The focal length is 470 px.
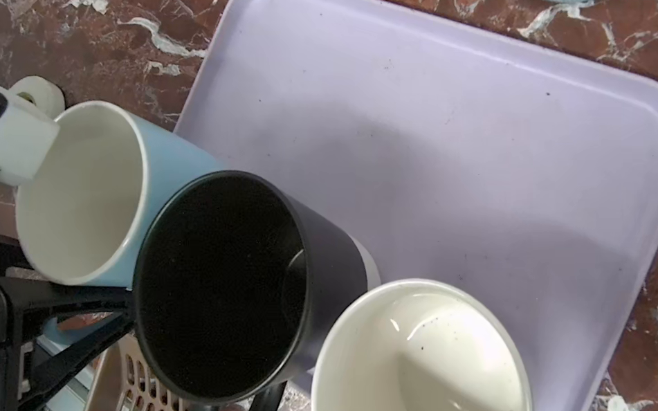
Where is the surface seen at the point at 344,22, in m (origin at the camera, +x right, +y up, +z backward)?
(0.013, 0.113, -0.320)

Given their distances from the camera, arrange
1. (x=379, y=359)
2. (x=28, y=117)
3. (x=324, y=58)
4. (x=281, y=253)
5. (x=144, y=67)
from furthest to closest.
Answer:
(x=144, y=67), (x=324, y=58), (x=281, y=253), (x=379, y=359), (x=28, y=117)

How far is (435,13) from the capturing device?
294 mm

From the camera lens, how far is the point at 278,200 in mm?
212

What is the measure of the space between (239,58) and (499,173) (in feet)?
0.670

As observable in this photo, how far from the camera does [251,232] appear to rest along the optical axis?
253 mm

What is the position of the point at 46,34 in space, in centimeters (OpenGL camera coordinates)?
(-24.2, 13.9, -46.7)

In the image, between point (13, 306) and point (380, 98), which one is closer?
point (13, 306)

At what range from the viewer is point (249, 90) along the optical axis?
1.137ft

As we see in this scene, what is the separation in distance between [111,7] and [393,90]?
0.272 metres

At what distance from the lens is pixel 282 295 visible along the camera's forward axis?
0.293 m

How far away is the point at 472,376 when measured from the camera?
0.767 ft

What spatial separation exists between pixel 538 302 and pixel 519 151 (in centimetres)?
7.9

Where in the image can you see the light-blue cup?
(95, 195)

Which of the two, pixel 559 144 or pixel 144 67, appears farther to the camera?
pixel 144 67

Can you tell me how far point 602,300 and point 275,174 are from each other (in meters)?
0.213

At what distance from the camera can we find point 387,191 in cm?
28.3

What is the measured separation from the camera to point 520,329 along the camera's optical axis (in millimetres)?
232
